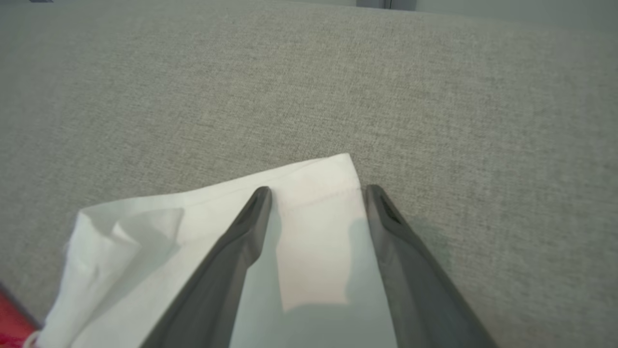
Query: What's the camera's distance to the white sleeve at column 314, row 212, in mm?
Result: 102 mm
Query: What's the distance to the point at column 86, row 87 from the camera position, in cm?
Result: 14.9 cm
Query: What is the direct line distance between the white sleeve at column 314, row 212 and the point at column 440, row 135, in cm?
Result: 6.5 cm
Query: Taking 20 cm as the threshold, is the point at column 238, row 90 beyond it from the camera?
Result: no
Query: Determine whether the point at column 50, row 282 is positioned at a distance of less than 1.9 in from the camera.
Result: no
